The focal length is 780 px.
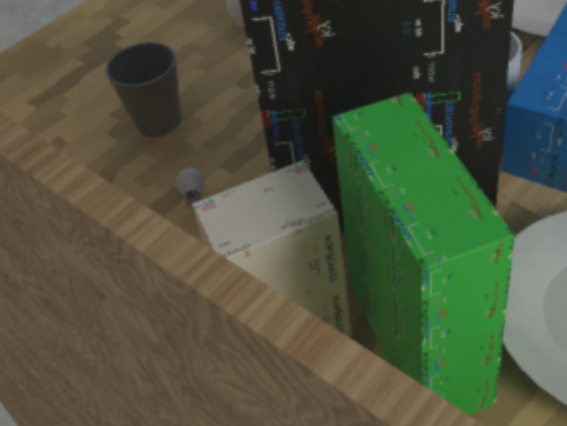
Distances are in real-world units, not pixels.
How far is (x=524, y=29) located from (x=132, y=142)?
487 mm

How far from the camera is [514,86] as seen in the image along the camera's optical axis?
765mm

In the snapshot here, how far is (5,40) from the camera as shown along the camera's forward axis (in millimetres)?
2698

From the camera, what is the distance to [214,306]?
34.4cm

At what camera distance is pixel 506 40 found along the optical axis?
1.965ft

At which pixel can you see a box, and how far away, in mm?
(282,239), 568 mm

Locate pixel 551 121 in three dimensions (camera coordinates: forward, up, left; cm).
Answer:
(71.1, 8.5, -25.0)

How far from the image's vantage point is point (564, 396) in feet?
2.013

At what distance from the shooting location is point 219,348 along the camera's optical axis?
377 millimetres

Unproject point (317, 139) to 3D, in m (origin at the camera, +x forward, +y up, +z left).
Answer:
(0.674, 0.064, -0.030)

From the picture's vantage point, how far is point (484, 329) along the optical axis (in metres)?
0.551

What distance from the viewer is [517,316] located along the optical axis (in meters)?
0.670
